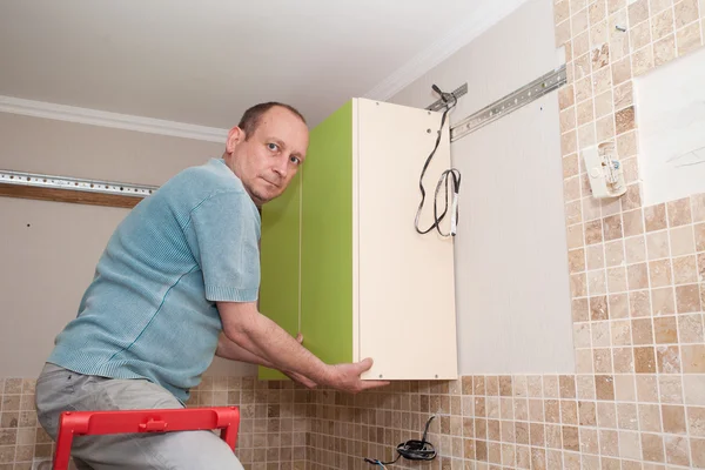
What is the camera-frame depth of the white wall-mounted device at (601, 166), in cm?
176.5
